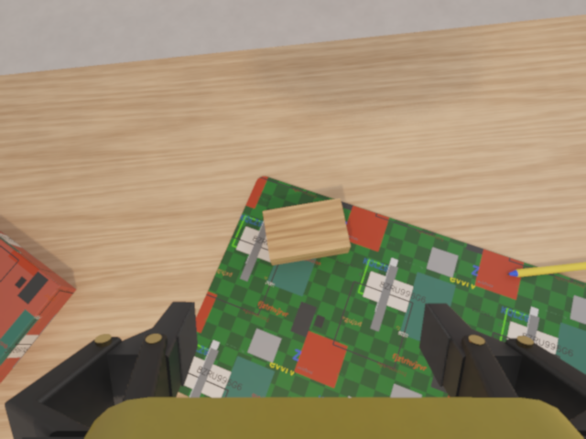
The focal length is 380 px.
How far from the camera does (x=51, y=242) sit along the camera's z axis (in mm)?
453

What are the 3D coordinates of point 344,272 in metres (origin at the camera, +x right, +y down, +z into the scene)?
(0.057, 0.059, 0.423)

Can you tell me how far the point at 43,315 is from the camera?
1.334 ft

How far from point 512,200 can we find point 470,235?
68 mm

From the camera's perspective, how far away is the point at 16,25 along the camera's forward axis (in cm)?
174.4

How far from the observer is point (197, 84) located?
0.512 metres

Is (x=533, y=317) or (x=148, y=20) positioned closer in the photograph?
(x=533, y=317)

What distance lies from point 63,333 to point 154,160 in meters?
0.223

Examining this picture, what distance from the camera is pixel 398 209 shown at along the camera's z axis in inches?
17.49

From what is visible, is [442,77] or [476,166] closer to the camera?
[476,166]

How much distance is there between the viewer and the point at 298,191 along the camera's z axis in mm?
455

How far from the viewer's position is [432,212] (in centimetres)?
44.1

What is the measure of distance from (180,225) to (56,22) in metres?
1.838

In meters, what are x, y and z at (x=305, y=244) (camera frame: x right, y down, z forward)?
(0.013, 0.027, 0.404)

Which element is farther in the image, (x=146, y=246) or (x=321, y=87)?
(x=321, y=87)

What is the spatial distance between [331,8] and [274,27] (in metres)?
0.272

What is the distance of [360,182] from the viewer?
18.00 inches
